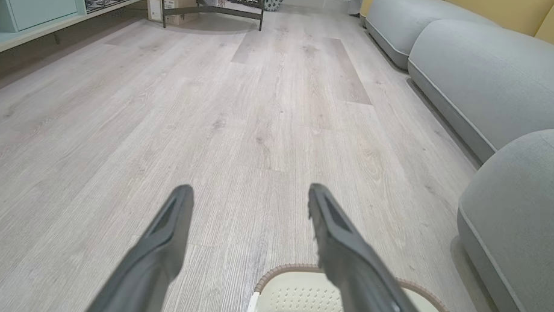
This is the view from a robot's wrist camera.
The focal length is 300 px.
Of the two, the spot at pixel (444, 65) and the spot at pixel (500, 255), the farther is the spot at pixel (444, 65).
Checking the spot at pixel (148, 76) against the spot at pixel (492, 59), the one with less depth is the spot at pixel (492, 59).
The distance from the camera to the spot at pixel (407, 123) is 131 cm.
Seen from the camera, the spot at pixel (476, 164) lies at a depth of 110 cm.
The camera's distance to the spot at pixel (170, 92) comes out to 123 cm.
